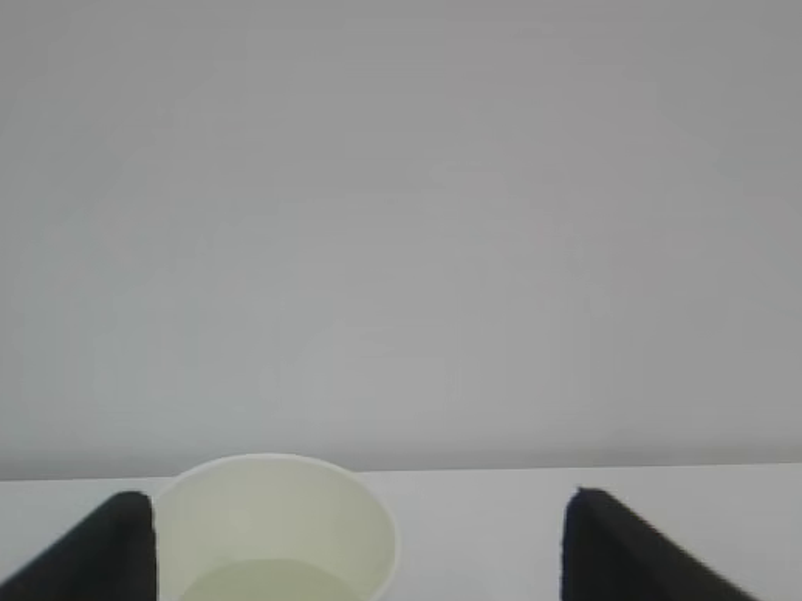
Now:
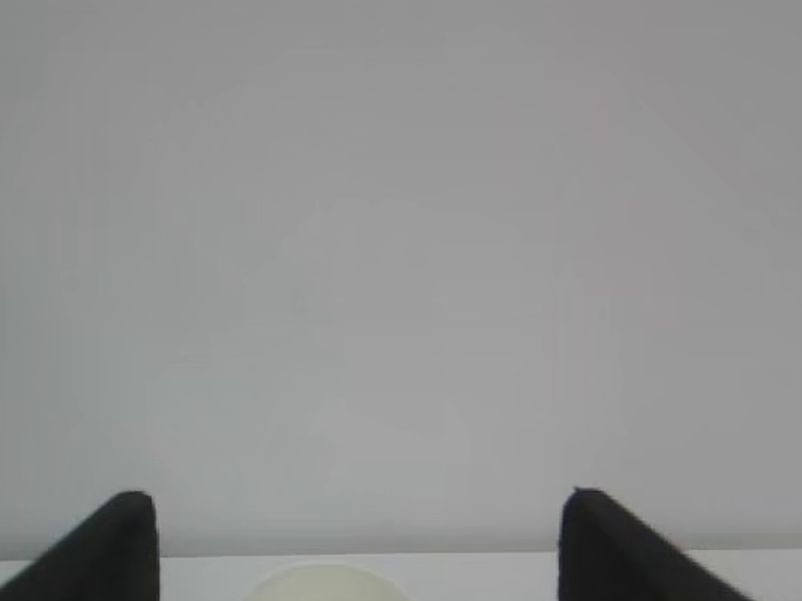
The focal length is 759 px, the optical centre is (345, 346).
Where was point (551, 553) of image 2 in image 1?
[543, 474]
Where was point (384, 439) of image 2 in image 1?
[352, 337]
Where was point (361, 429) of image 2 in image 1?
[324, 325]
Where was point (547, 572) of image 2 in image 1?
[538, 494]
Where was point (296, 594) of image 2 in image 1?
[234, 498]
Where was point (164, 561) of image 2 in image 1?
[87, 479]
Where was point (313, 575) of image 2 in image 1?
[256, 474]
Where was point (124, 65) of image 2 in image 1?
out of view
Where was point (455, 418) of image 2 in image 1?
[437, 313]
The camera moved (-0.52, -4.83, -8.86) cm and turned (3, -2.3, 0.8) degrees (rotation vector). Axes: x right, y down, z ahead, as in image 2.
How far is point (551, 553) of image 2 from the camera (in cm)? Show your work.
Same point in image 1: (543, 474)
Lens distortion: small
Corrected for the turn = (543, 474) rotated by (-3, 2.3, -0.8) degrees = (580, 514)
Parallax in y = 514 - 553 = -39 px
Pixels from centre = 514 - 346 = 168 px
Depth = (focal length × move down - pixels from centre × move ahead) / parallax = (759 × (-4.83) - 168 × (-8.86)) / (-39) = (-3665.97 - (-1488.48)) / (-39) = -2177.49 / (-39) = 55.8 cm
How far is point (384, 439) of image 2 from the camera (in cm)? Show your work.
Same point in image 1: (352, 337)
Lens distortion: small
Corrected for the turn = (352, 337) rotated by (-3, 2.3, -0.8) degrees = (383, 376)
Parallax in y = 376 - 439 = -63 px
Pixels from centre = 376 - 346 = 30 px
Depth = (focal length × move down - pixels from centre × move ahead) / parallax = (759 × (-4.83) - 30 × (-8.86)) / (-63) = (-3665.97 - (-265.8)) / (-63) = -3400.17 / (-63) = 54.0 cm
